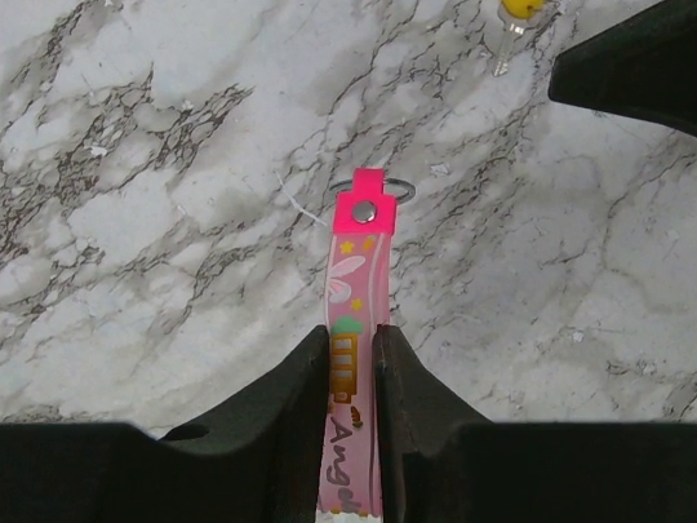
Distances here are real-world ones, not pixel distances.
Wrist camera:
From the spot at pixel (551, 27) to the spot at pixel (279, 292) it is 221 millimeters.
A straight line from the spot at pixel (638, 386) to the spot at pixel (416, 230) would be 156 millimeters long.
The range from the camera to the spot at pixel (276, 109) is 291 millimeters.
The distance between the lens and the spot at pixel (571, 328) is 280 millimeters.
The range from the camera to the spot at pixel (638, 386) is 277 millimeters.
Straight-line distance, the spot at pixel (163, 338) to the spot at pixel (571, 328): 229 millimeters.
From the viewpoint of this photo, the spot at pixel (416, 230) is 285 millimeters away.
